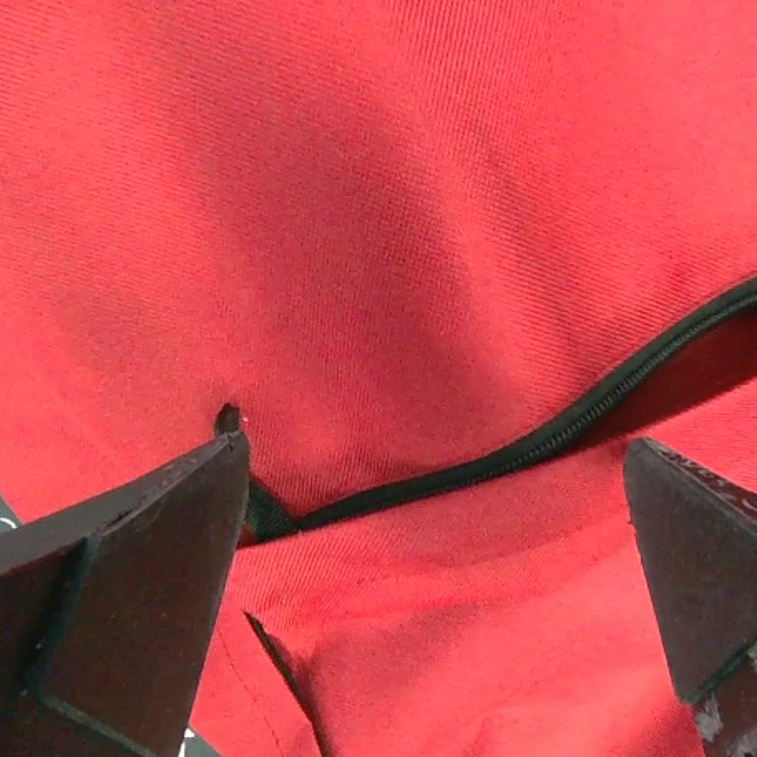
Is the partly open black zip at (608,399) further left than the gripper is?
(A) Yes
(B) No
B
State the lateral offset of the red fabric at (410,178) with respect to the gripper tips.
0.006 m to the left
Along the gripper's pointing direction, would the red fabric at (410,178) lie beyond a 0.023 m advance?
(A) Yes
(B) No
A
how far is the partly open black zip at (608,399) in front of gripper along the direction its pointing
0.018 m
